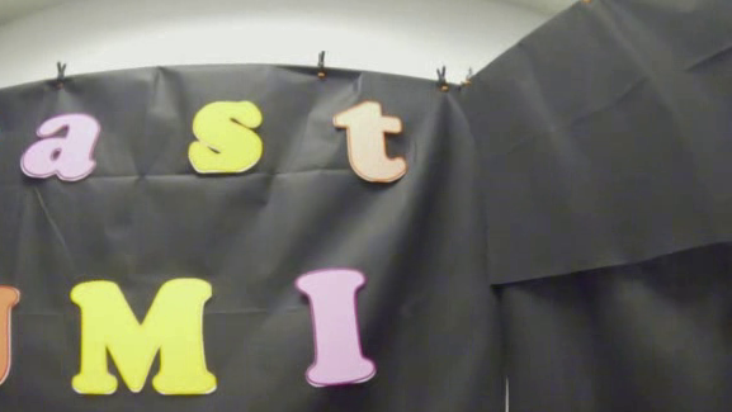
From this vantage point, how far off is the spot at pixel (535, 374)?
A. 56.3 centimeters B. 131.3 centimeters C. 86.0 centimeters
C.
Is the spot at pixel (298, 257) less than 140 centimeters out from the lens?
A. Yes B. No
A.
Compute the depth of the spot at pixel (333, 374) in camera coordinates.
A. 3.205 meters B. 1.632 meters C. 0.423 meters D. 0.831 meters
D.
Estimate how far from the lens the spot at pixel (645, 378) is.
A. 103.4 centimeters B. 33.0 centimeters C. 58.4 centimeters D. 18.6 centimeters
C.
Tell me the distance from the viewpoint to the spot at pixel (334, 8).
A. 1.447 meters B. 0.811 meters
A.
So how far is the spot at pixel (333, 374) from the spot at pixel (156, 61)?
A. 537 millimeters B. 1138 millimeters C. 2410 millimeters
B.
